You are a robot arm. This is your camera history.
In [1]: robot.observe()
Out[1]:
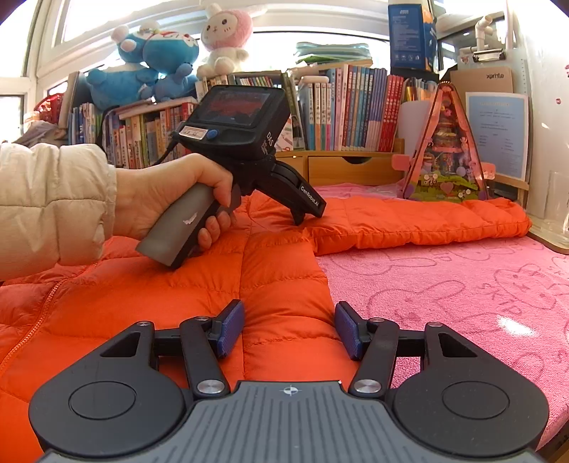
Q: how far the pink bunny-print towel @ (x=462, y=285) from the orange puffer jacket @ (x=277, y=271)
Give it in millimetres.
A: around 156mm
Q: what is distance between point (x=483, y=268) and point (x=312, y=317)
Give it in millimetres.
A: around 197mm
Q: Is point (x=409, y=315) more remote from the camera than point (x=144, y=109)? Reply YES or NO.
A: NO
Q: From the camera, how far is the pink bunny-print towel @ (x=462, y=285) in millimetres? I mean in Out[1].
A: around 191mm
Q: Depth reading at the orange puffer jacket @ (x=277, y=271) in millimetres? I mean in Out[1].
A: around 182mm
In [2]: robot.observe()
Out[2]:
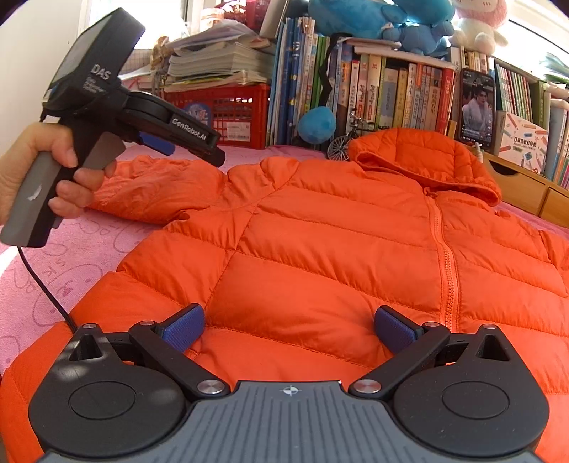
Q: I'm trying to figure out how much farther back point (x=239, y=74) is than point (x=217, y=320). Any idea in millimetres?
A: around 247mm
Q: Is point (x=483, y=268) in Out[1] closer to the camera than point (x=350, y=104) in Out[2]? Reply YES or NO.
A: YES
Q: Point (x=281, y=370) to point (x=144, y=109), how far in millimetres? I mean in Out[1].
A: around 646mm
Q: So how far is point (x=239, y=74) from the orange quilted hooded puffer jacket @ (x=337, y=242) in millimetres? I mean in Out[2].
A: around 372mm
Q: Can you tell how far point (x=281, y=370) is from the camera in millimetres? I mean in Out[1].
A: around 103mm
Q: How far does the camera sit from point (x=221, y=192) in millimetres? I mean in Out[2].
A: around 266mm
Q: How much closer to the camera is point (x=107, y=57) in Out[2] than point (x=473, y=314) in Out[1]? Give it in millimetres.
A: 52mm
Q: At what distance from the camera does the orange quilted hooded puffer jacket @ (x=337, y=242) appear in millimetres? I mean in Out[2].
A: around 191mm
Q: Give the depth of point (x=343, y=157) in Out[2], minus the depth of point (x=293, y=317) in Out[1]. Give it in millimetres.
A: 324mm
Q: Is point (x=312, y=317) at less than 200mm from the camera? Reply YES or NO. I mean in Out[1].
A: YES
